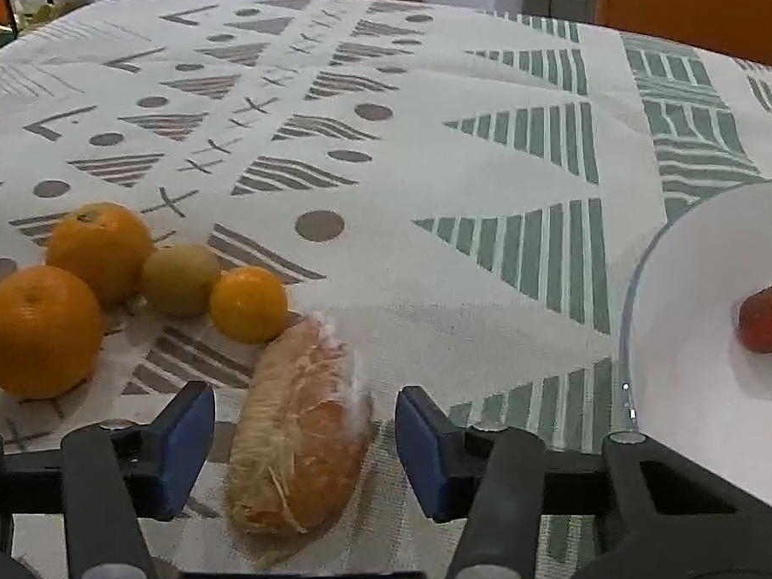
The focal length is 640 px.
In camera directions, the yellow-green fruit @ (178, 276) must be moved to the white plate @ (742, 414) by 178 mm to the right, 42 mm down and 54 mm back.
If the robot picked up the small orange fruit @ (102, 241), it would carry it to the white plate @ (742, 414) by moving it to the right in the frame.
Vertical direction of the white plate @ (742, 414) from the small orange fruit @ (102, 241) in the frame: down
